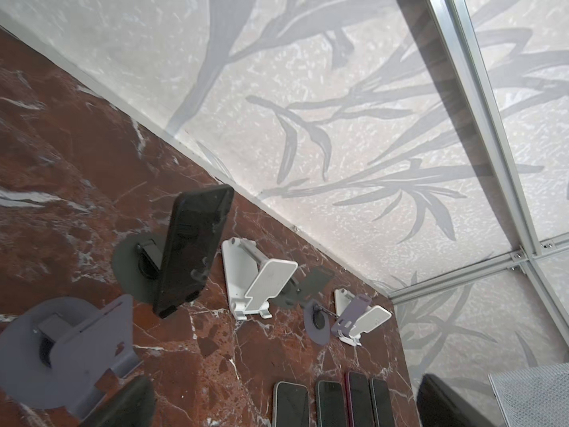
Keeping the gripper fixed, to line up with it the white phone stand at pixel (259, 276) would have to be pushed in this view to the right.
Pushing the white phone stand at pixel (259, 276) to the grey stand at pixel (54, 351) moves it, in depth from the camera, closer
from the camera's view, the white phone stand at pixel (259, 276) is, relative to the grey stand at pixel (54, 351), on the right.
In this shot, the vertical image direction of the white phone stand at pixel (259, 276) with respect to the grey stand at pixel (54, 351) is up.
